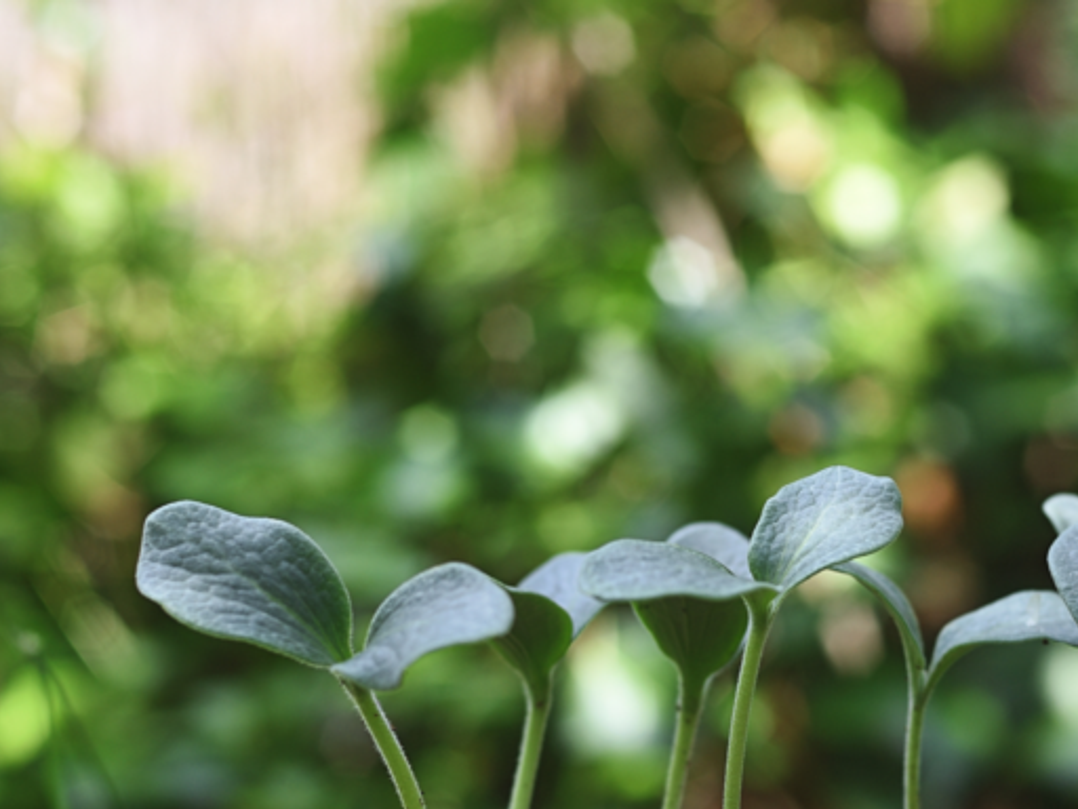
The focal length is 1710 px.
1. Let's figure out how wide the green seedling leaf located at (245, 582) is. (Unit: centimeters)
approximately 2.6 centimeters
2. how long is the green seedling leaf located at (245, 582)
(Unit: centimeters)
approximately 4.5 centimeters
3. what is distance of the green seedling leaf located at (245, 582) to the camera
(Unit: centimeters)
approximately 34.3 centimeters
